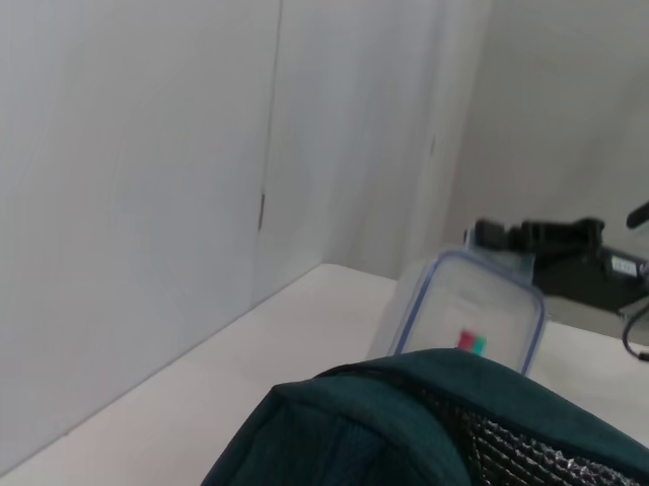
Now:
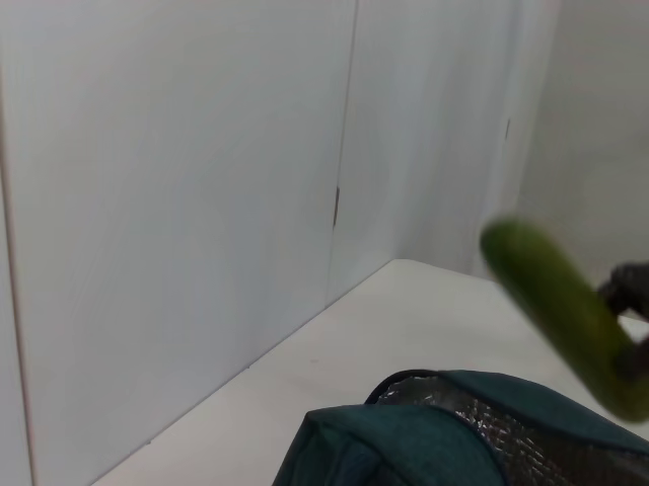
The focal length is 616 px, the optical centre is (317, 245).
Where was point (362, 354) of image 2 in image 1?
[285, 351]
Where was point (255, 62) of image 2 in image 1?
[175, 66]
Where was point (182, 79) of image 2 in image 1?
[101, 78]
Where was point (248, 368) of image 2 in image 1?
[172, 364]
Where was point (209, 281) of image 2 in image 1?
[130, 276]
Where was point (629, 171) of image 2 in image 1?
[547, 187]
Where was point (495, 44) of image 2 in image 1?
[418, 63]
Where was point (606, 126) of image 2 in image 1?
[526, 144]
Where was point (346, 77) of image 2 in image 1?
[268, 86]
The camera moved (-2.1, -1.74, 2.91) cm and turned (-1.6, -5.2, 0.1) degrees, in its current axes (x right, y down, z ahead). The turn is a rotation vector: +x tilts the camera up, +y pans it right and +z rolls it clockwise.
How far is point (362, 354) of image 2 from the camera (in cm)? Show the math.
Match in image 1: (285, 351)
Lens distortion: small
Corrected for the turn = (285, 351) rotated by (1.6, 5.2, -0.1) degrees = (341, 333)
Shift in x = 341 - 362 = -21 px
Pixels from centre = 341 - 317 = 24 px
Depth = (focal length * move right - pixels from centre * move ahead) / shift = (616 * (-2.1) - 24 * 2.91) / (-21) = (-1293.6 - 69.84) / (-21) = -1363.44 / (-21) = 64.9 cm
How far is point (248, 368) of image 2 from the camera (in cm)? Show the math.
Match in image 1: (172, 364)
Lens distortion: small
Corrected for the turn = (172, 364) rotated by (1.6, 5.2, -0.1) degrees = (231, 345)
Shift in y = 345 - 368 = -23 px
Pixels from centre = 345 - 245 = 100 px
Depth = (focal length * move down - pixels from centre * move ahead) / shift = (616 * (-1.74) - 100 * 2.91) / (-23) = (-1071.84 - 291) / (-23) = -1362.84 / (-23) = 59.3 cm
